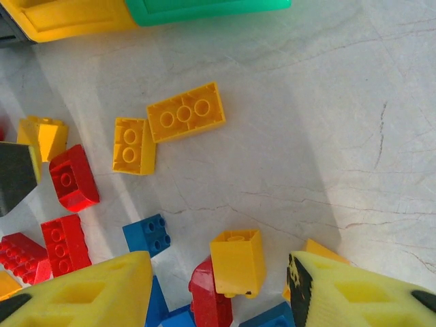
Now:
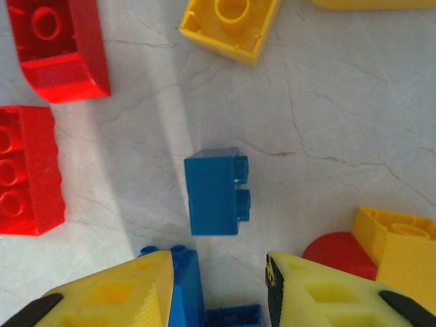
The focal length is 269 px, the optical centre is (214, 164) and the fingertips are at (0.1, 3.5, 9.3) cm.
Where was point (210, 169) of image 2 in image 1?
[132, 229]
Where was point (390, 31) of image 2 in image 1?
[207, 141]
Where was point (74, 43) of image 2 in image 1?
[76, 185]
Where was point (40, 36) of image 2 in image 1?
[64, 185]
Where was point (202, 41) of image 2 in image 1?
[123, 172]
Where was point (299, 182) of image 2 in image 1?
[191, 225]
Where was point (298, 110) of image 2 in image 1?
[180, 187]
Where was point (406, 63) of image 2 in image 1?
[219, 153]
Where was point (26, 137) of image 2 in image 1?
[65, 231]
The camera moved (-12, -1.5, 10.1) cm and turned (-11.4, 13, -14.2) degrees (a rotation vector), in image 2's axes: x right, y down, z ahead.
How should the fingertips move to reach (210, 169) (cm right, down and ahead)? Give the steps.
Same point in image 1: (132, 229)
Lens distortion: small
Without the rotation = (132, 229) rotated by (11.4, -13, 14.2) degrees = (54, 147)
Parallax in x = 54 - 210 = -156 px
Pixels from centre = 54 - 214 = -160 px
Depth = (focal length * move right - pixels from centre * move ahead) / parallax = (269 * (-12) - (-160) * 10.1) / (-156) = (-3228 - (-1616)) / (-156) = -1612 / (-156) = 10.3 cm
Right of the camera = (x - centre x) * depth / focal length = (210 - 214) * 10.3 / 269 = -0.2 cm
Down from the camera = (y - centre y) * depth / focal length = (169 - 164) * 10.3 / 269 = 0.2 cm
From the fingertips = (right, down, depth) - fingertips = (-0.2, 0.2, 10.3) - (0.1, 3.5, 9.3) = (-0.3, -3.3, 1.0) cm
Is that point where the fingertips would close? no
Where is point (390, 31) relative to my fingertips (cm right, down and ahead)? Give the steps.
Same point in image 1: (207, 141)
Lens distortion: small
Without the rotation = (207, 141) rotated by (11.4, -13, 14.2) degrees = (157, 75)
Parallax in x = 157 - 390 = -233 px
Pixels from centre = 157 - 214 = -57 px
Depth = (focal length * move right - pixels from centre * move ahead) / parallax = (269 * (-12) - (-57) * 10.1) / (-233) = (-3228 - (-575.7)) / (-233) = -2652.3 / (-233) = 11.4 cm
Right of the camera = (x - centre x) * depth / focal length = (390 - 214) * 11.4 / 269 = 7.5 cm
Down from the camera = (y - centre y) * depth / focal length = (31 - 164) * 11.4 / 269 = -5.6 cm
From the fingertips = (right, down, depth) - fingertips = (7.5, -5.6, 11.4) - (0.1, 3.5, 9.3) = (7.4, -9.1, 2.1) cm
Is that point where the fingertips would close? no
